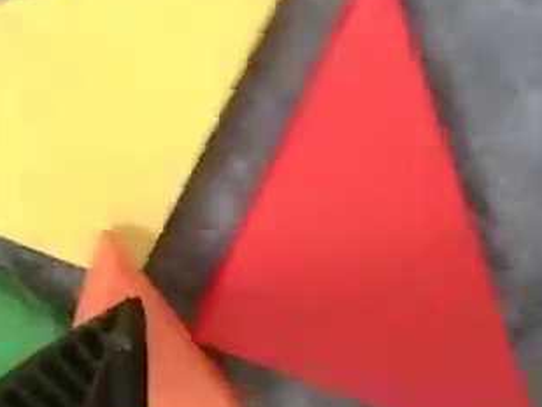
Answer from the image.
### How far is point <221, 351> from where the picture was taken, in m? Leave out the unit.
0.15

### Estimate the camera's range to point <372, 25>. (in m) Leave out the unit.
0.11

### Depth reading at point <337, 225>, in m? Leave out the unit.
0.13

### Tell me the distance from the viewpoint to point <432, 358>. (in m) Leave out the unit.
0.14

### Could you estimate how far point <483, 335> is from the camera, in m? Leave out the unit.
0.14

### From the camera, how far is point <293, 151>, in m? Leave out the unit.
0.12

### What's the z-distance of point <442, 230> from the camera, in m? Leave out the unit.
0.13

